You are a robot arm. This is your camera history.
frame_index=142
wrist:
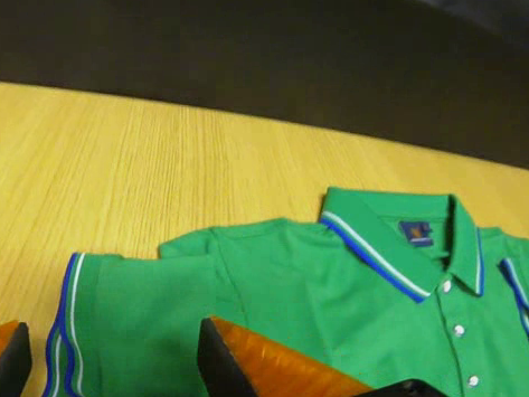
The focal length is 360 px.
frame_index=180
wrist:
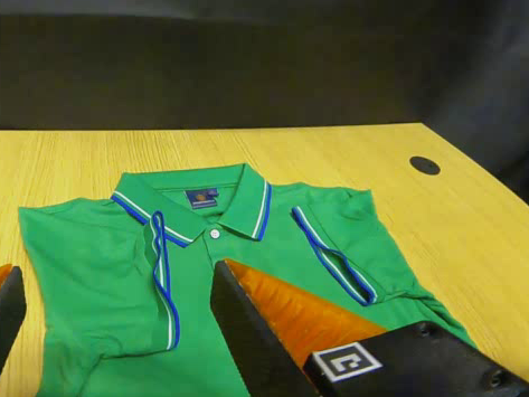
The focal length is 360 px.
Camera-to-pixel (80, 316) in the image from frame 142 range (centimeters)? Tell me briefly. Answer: 15.1 centimeters, roughly.
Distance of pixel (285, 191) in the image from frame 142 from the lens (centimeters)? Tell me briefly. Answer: 28.2 centimeters or so.
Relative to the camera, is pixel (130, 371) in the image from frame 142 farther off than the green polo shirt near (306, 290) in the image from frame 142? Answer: no
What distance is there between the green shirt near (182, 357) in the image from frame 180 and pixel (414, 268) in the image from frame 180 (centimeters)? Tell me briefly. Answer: Roughly 25.2 centimeters in a straight line.
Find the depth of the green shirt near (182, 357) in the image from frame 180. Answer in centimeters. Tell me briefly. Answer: Estimated at 22.4 centimeters.
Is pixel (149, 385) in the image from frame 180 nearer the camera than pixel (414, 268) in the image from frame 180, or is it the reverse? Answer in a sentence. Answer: Pixel (149, 385) in the image from frame 180 sits closer.
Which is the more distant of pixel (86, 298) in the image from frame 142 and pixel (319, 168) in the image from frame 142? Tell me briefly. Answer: Pixel (319, 168) in the image from frame 142.
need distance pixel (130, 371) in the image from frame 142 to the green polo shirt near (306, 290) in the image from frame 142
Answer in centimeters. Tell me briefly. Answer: roughly 11.0 centimeters
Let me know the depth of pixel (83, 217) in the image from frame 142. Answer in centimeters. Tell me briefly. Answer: Roughly 19.7 centimeters.
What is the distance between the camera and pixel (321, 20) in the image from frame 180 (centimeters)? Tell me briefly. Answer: 40.2 centimeters.
